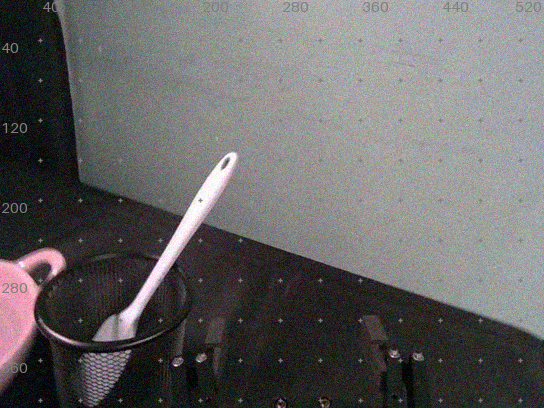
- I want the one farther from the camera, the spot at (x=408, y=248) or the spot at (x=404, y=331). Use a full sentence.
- Comparing the spot at (x=404, y=331) and the spot at (x=408, y=248), the more distant object is the spot at (x=408, y=248).
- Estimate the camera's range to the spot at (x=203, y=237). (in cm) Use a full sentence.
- The scene depth at the spot at (x=203, y=237) is 45.3 centimeters.
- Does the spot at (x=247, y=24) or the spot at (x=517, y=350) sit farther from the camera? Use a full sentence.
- Looking at the spot at (x=247, y=24) and the spot at (x=517, y=350), the one further back is the spot at (x=247, y=24).
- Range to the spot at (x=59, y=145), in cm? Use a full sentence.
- The spot at (x=59, y=145) appears at a camera distance of 85.2 centimeters.
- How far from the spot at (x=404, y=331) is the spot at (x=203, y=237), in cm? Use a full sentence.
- The distance separating the spot at (x=203, y=237) and the spot at (x=404, y=331) is roughly 27.2 centimeters.
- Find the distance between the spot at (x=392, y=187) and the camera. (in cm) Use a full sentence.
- The estimated depth of the spot at (x=392, y=187) from the camera is 69.3 centimeters.
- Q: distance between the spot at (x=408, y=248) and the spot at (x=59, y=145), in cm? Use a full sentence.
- The spot at (x=408, y=248) and the spot at (x=59, y=145) are 88.8 centimeters apart.
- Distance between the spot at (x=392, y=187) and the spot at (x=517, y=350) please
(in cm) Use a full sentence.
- A straight line from the spot at (x=392, y=187) to the spot at (x=517, y=350) would be 37.7 centimeters long.
